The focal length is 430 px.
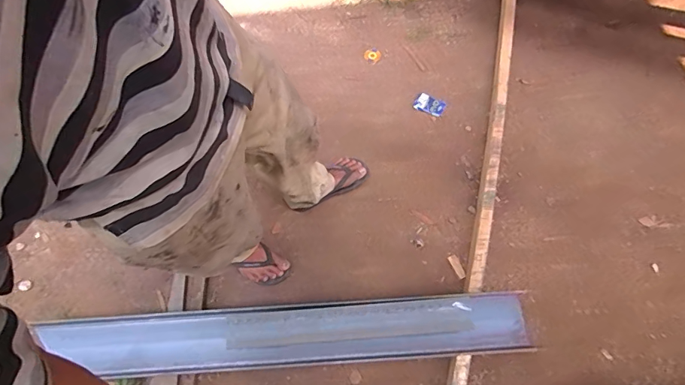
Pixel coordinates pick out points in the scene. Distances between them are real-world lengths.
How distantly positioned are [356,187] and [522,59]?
847 millimetres

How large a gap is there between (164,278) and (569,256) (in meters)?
1.23

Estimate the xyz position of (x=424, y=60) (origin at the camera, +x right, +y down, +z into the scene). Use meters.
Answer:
(0.302, -0.489, 1.568)

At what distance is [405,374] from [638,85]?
1323 mm

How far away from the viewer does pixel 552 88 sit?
1.55 m

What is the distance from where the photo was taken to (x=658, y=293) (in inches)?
50.66

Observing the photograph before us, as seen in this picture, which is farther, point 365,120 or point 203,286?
point 365,120

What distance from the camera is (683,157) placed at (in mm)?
1453

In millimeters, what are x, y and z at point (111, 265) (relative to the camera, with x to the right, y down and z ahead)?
(-707, 222, 1299)

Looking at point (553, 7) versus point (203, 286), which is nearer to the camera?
point (203, 286)

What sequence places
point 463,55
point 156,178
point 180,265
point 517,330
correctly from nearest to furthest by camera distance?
point 156,178
point 180,265
point 517,330
point 463,55

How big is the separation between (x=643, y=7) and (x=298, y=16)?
1371mm

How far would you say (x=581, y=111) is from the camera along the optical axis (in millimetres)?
1509

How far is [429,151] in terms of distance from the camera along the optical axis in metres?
1.44

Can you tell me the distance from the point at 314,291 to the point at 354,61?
2.771 ft

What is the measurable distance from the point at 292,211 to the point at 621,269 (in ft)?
3.35

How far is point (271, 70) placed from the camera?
737mm

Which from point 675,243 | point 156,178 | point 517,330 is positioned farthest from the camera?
point 675,243

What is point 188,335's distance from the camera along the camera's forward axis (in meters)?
1.12

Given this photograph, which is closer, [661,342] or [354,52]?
[661,342]

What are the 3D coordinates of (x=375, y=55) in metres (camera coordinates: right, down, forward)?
(0.121, -0.510, 1.568)

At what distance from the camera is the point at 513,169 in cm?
144.3

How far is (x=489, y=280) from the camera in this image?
129.0cm
